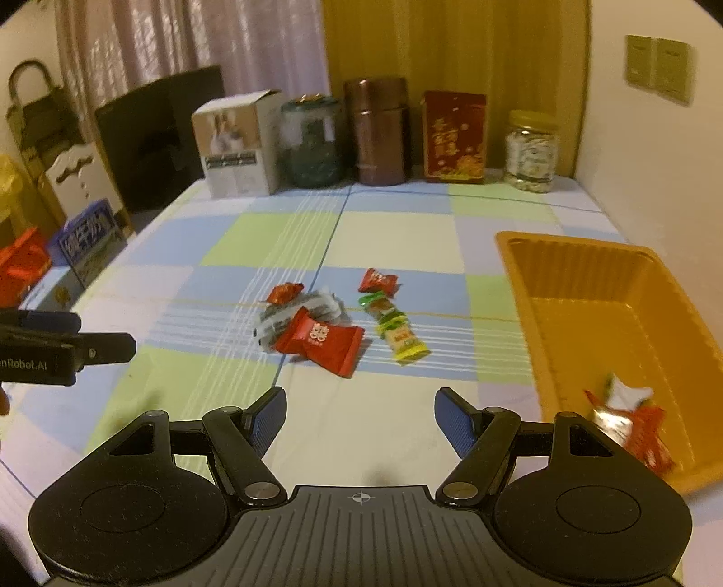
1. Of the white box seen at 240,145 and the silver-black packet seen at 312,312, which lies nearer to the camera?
the silver-black packet
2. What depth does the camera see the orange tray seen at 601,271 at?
29.7 cm
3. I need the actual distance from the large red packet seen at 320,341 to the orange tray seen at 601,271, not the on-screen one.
30.4 cm
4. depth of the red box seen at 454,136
48.9 cm
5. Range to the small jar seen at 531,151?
47.2 cm
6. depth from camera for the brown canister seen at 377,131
50.1 cm
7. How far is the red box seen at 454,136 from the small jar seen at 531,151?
13.6 cm
